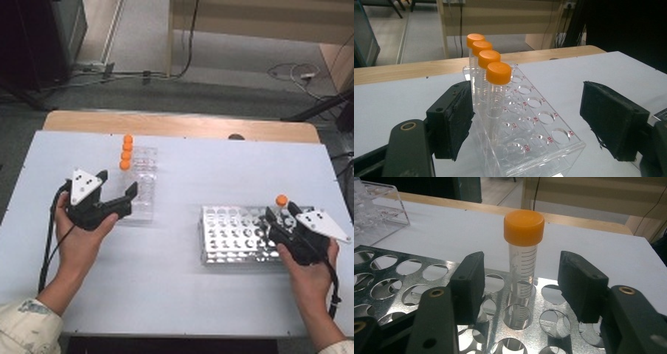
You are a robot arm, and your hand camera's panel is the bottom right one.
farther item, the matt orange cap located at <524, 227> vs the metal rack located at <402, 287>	metal rack
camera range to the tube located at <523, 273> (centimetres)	10
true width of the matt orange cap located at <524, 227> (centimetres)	2
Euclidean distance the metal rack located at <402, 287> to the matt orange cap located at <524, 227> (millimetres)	96
